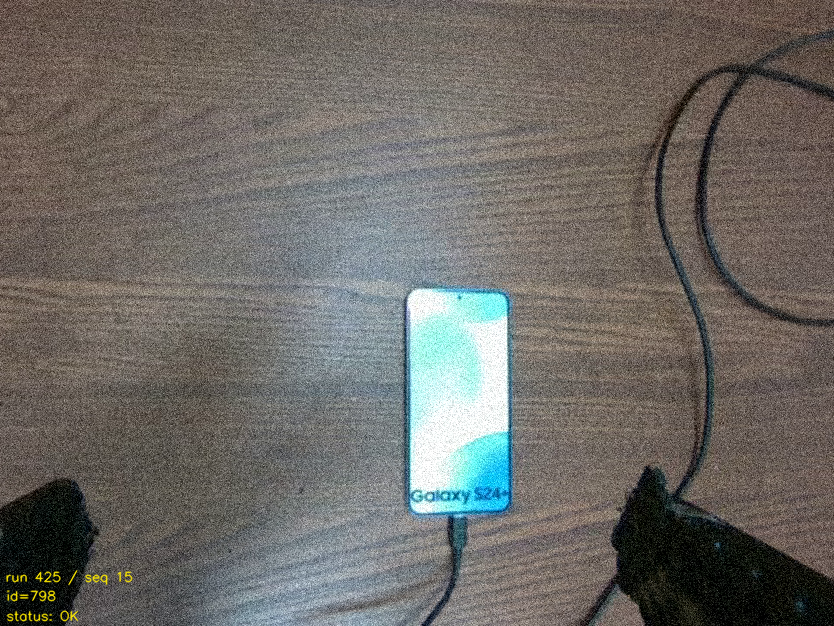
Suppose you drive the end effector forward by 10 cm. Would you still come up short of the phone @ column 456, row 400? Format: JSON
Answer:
{"answer": true}
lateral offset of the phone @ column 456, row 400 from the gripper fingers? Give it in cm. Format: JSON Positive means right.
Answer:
{"right_cm": 6.5}
